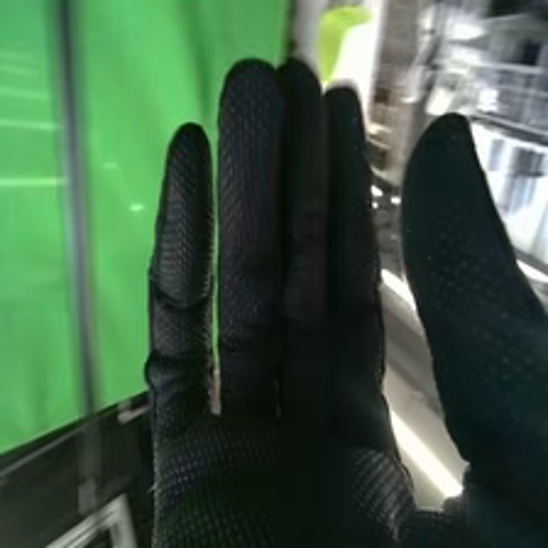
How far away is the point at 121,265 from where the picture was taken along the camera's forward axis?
1.093 meters

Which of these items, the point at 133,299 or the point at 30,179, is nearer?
the point at 30,179

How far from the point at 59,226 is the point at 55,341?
0.784ft

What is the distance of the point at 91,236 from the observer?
990mm

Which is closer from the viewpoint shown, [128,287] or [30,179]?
[30,179]

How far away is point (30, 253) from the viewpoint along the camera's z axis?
0.854m

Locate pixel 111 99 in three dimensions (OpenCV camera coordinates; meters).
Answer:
(-0.563, -0.332, 0.935)

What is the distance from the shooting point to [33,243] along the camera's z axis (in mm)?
852

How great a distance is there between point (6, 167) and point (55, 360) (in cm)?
39.8

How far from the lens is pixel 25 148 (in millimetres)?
790

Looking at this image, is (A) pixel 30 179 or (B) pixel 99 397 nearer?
(A) pixel 30 179

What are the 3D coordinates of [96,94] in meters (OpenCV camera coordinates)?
(-0.591, -0.329, 0.899)

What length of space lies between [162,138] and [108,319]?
463 mm

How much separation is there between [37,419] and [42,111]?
1.984 feet

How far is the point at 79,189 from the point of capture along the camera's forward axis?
92.5 cm

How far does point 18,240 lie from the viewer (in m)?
0.826

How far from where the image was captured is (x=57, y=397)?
3.291 feet

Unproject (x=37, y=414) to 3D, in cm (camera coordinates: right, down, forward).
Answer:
(-84.1, 28.3, 96.5)

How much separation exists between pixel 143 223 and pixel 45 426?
0.534 metres

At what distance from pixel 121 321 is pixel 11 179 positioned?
0.459 meters

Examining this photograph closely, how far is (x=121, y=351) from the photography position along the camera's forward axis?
1168 mm
